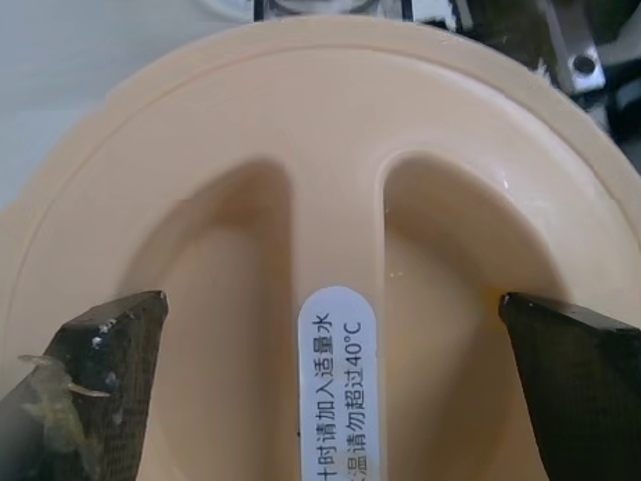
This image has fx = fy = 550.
**camera to the spot at (x=575, y=39) distance pls**
About 148 millimeters.

**From where this photo was taken, how far away is the spot at (x=441, y=40)?**
About 110 millimeters.

**The spot at (x=171, y=28) closer than the cream lid at (x=325, y=336)?**
Nope.

**What depth would a depth sensor at the camera report for the spot at (x=491, y=427)?**
About 102 millimeters.

